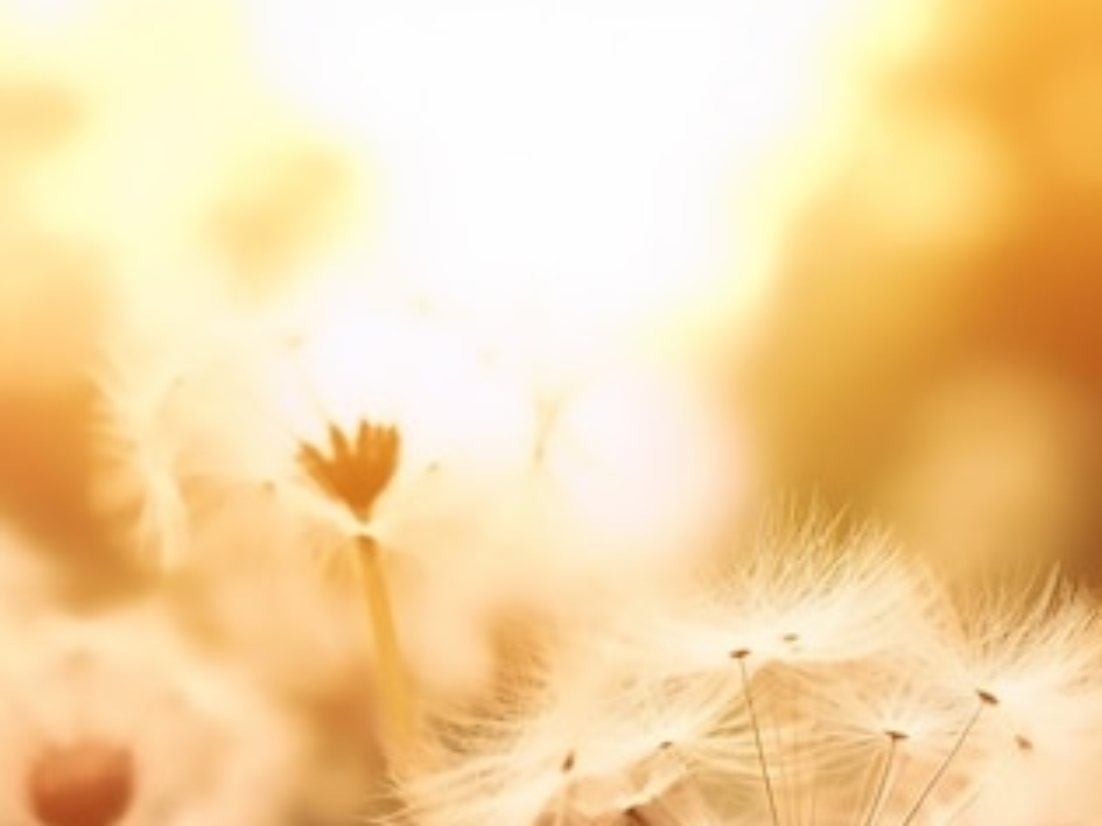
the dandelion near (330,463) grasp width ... 4.1 centimeters
